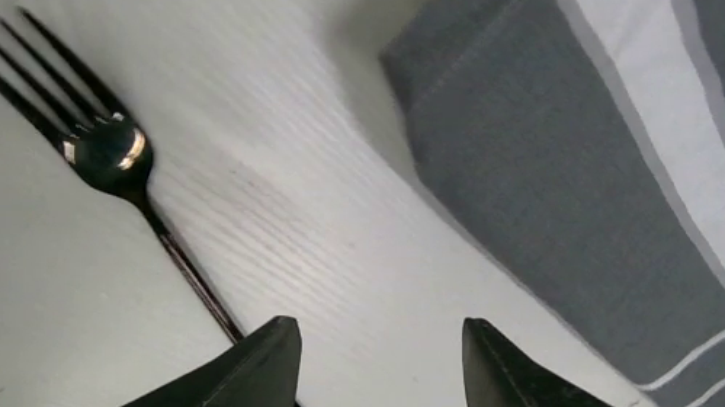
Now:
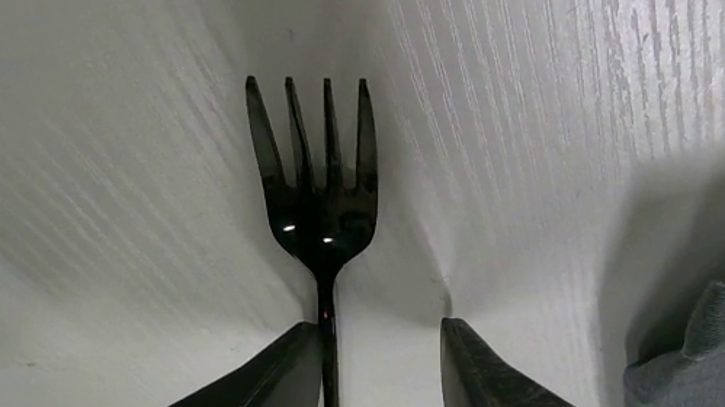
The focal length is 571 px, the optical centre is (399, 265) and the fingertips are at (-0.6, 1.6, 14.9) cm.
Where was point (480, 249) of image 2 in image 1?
[230, 114]
